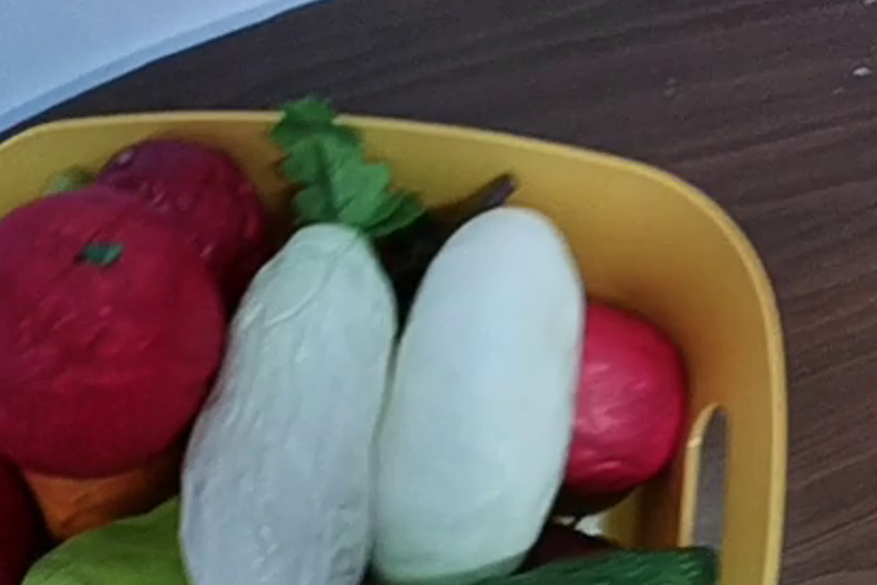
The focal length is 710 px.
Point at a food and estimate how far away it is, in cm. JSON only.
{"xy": [280, 446], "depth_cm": 16.9}
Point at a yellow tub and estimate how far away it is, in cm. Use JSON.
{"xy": [661, 251], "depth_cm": 23.7}
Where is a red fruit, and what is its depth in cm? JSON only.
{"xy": [87, 318], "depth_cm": 13.9}
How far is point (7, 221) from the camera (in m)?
0.143
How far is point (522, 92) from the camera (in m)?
0.370
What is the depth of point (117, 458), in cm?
15.7
